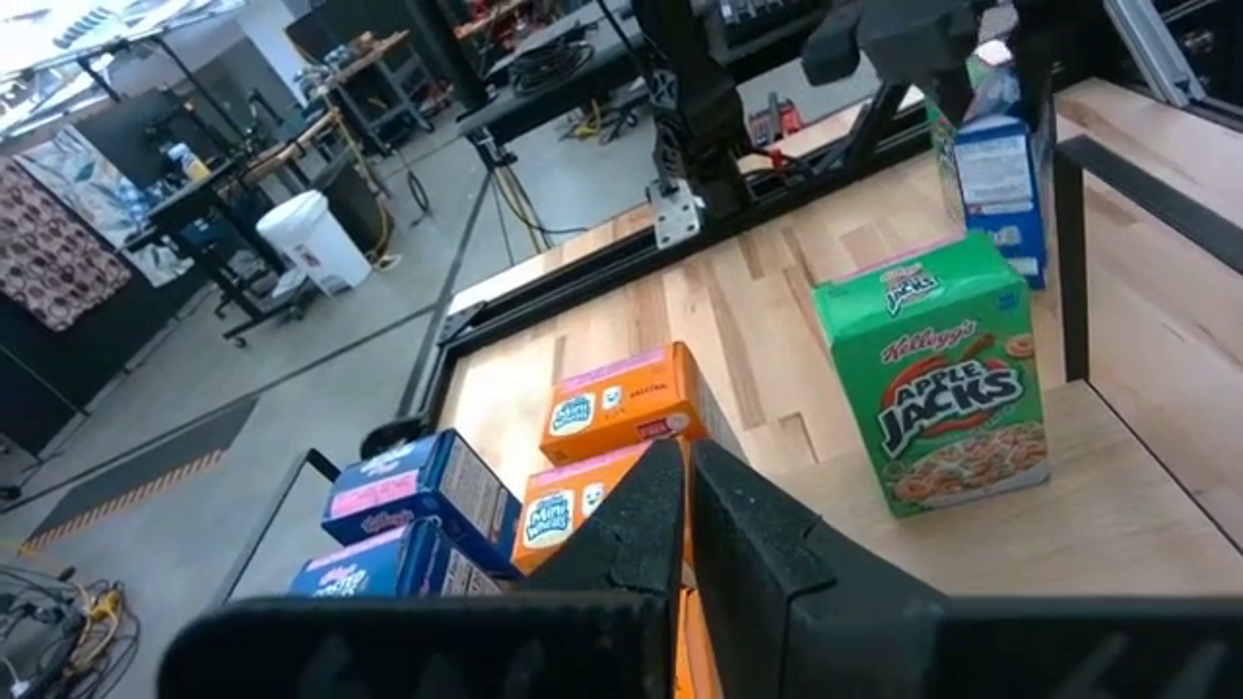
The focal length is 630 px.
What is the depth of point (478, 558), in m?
0.324
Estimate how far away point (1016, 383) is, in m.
0.252
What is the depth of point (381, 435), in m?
0.640
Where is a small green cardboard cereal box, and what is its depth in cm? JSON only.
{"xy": [925, 319], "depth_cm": 23.6}
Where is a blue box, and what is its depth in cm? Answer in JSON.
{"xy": [430, 478], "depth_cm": 30.4}
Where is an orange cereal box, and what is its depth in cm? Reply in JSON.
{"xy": [636, 400], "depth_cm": 27.1}
